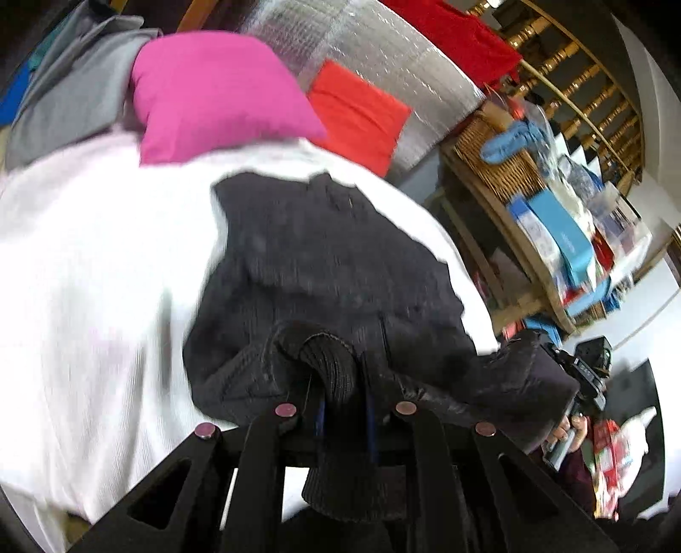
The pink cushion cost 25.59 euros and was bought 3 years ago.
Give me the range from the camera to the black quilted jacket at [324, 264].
Roughly 33.6 centimeters from the viewpoint.

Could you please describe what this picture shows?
A wide-angle view from above a black gripper shows a dark garment on a white-covered bed with bright cushions, beside a cluttered wooden shelf and a wooden railing, with a person's hand holding a device at the right.

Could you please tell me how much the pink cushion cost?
25.59 euros

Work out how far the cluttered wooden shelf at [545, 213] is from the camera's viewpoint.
Close to 66.8 centimeters.

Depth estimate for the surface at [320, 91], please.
70.8 centimeters.

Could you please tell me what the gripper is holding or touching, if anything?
Part of a dark garment

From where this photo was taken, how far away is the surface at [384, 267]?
About 41.9 centimeters from the camera.

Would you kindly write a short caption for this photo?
A black gripper works with a dark garment laid out on a white-covered bed.

